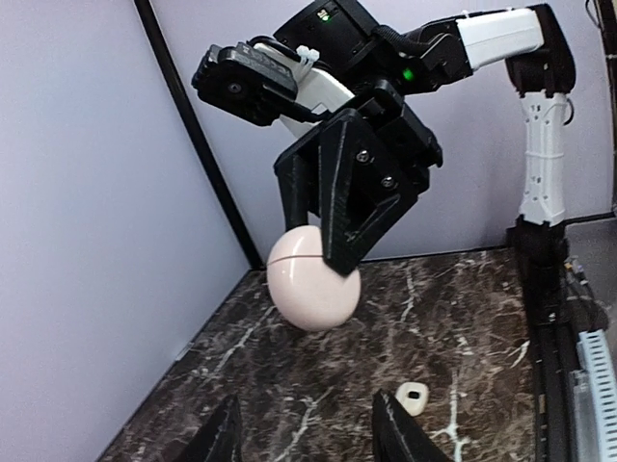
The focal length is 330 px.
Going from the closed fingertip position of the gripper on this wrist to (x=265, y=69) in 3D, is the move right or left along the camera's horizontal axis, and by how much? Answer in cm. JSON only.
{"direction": "left", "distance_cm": 2.1}

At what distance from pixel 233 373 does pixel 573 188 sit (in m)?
0.831

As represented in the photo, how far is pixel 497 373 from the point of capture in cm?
38.9

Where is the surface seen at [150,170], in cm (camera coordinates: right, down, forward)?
(-36.6, -15.1, 74.6)

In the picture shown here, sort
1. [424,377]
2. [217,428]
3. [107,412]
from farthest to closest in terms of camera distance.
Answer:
1. [107,412]
2. [424,377]
3. [217,428]

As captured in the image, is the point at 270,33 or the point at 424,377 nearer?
the point at 424,377

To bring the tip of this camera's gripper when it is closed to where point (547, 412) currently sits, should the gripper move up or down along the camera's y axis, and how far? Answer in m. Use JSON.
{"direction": "down", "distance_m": 0.178}

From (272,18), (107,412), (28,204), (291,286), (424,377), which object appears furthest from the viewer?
(272,18)

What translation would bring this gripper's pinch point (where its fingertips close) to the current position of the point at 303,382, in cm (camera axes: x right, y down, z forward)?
(0.2, 20.3, 43.4)

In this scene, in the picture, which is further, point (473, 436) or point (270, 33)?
point (270, 33)

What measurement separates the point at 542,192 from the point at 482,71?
0.987ft

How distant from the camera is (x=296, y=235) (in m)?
0.147

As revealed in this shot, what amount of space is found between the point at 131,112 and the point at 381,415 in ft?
2.740

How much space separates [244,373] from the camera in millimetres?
591

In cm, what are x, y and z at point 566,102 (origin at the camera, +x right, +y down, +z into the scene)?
(35.9, -17.6, 32.2)

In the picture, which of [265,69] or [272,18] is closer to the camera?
[265,69]

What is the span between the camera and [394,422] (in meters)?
0.071

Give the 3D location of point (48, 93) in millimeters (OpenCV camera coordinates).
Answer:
(-529, -291, 512)

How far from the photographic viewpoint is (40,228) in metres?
0.499

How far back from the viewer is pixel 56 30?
0.511 m

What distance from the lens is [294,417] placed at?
0.466 metres

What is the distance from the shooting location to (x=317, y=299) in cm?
14.0

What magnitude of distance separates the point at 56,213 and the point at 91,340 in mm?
264

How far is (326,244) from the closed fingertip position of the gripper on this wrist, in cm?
7.3

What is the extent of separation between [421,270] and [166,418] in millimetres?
607

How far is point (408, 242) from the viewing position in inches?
31.77

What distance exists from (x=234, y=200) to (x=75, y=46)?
2.029 feet
